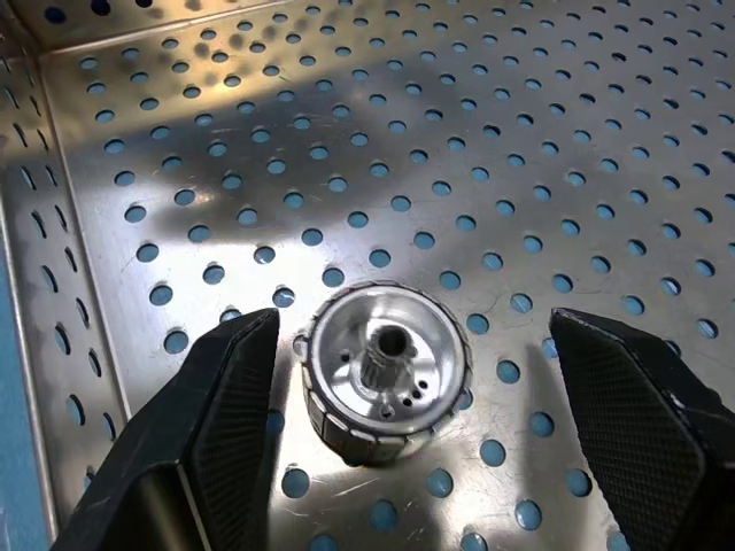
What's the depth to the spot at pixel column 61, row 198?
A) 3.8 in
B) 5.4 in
B)
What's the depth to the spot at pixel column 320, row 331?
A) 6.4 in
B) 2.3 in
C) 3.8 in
C)
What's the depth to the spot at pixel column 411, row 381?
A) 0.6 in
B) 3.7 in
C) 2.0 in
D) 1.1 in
B)
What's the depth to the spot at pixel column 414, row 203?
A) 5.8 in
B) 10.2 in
A)
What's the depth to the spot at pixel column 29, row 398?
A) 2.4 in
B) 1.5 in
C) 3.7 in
C)
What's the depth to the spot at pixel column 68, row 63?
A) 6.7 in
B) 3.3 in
A)
